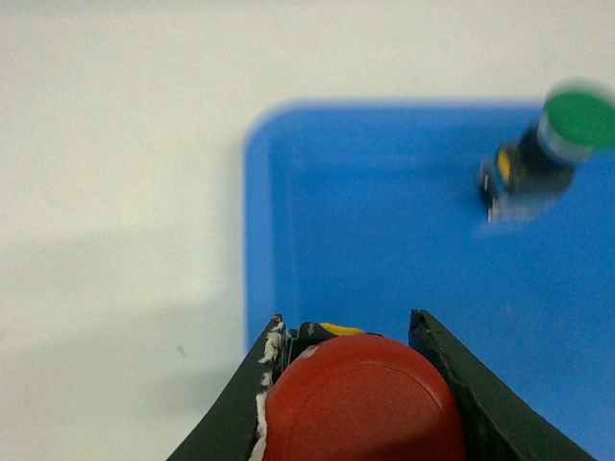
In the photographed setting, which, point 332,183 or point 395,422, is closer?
point 395,422

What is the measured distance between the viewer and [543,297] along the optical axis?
8.28 inches

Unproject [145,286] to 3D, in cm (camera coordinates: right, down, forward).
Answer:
(-8.7, 2.4, 19.6)

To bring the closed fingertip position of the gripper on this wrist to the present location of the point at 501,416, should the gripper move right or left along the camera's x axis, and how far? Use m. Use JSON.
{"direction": "right", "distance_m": 0.023}

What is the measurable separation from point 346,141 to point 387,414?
7.22 inches

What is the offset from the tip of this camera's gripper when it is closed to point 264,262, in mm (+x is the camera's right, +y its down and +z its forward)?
(-31, -12, 73)

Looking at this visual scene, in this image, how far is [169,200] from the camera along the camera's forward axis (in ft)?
0.714

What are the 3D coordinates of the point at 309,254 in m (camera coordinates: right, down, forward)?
(-0.003, 0.008, 0.208)

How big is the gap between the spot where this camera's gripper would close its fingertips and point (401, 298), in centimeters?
10.9

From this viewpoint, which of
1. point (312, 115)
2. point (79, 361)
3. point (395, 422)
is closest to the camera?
point (395, 422)

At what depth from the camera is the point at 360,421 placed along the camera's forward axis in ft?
0.215

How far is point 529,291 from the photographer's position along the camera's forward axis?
0.692 feet

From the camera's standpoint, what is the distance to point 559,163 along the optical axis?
0.181 metres

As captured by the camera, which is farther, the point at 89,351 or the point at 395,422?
the point at 89,351

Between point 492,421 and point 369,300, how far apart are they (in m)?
0.135

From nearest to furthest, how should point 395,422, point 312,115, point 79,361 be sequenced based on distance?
point 395,422 → point 79,361 → point 312,115

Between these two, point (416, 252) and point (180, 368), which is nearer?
point (180, 368)

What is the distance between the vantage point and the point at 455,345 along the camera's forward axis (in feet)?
0.274

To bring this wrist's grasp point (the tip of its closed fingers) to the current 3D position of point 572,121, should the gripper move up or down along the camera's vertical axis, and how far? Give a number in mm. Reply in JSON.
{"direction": "up", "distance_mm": 74}

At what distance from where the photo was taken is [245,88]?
25.8 cm

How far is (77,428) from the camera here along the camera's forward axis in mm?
169

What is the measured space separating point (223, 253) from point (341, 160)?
0.291ft

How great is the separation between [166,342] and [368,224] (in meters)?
0.122

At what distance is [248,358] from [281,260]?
0.107 meters

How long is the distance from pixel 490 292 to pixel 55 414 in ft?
0.719

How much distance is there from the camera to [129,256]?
0.664 ft

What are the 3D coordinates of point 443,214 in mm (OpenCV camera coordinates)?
(74, -14, 225)
